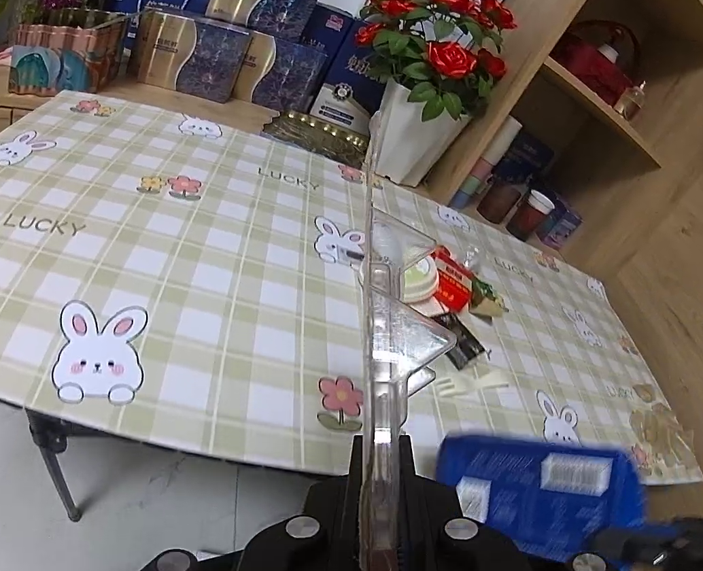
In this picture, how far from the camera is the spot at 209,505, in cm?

65.2

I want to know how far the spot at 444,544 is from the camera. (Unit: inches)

2.7

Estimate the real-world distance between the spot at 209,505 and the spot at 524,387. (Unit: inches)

22.7

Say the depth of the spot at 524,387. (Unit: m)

0.457

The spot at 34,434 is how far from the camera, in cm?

33.8

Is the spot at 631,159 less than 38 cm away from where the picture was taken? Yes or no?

No

